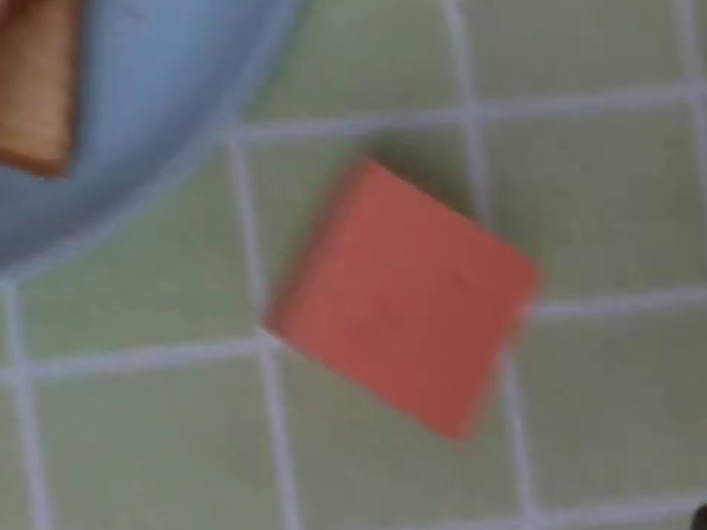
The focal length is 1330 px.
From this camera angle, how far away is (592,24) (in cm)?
28.7

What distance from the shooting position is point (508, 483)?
0.276 metres

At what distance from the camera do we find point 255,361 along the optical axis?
0.267m

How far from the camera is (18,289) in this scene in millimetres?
259

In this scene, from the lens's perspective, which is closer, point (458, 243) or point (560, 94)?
point (458, 243)

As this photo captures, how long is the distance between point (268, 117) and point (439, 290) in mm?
61

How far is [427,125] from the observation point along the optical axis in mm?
279

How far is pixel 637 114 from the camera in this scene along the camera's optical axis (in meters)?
0.287

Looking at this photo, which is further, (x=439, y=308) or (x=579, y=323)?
(x=579, y=323)

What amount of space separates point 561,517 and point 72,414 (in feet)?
0.336

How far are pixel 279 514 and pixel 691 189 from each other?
0.364 ft

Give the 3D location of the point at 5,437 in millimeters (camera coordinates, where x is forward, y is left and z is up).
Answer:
(256, 68, -34)

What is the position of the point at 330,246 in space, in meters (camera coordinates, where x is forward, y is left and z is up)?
(0.233, 0.004, 0.003)

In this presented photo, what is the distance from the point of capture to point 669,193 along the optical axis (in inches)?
11.30

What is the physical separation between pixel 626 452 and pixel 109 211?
0.388 feet

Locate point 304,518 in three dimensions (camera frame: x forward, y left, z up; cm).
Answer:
(26.7, 1.0, -5.1)

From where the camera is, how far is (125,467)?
0.261 metres

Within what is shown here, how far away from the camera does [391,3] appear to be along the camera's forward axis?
0.916ft

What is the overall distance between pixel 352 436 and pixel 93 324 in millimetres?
57

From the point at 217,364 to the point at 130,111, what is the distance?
0.053 m
